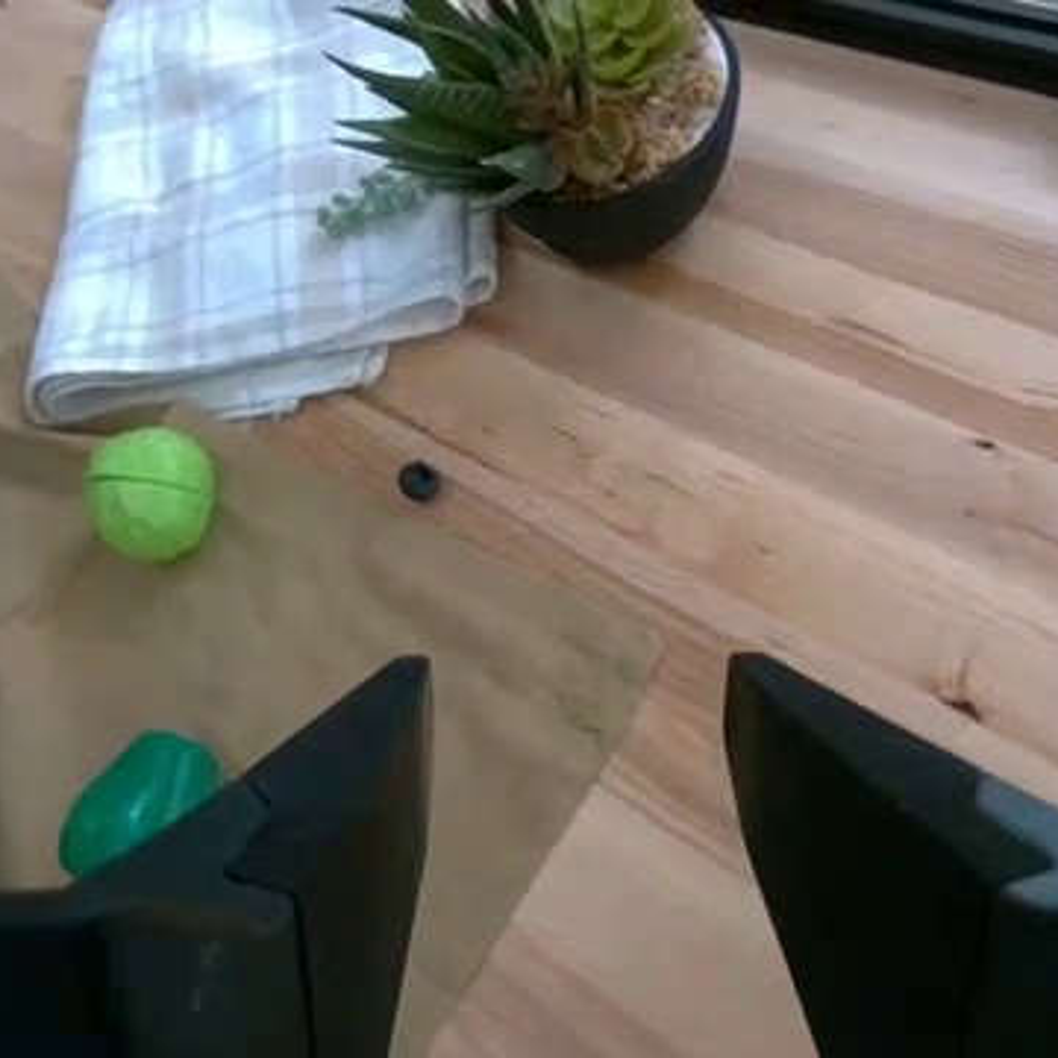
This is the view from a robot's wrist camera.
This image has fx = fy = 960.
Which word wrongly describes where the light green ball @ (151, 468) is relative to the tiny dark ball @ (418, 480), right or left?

right

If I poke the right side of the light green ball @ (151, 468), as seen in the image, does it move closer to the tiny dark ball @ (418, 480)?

no

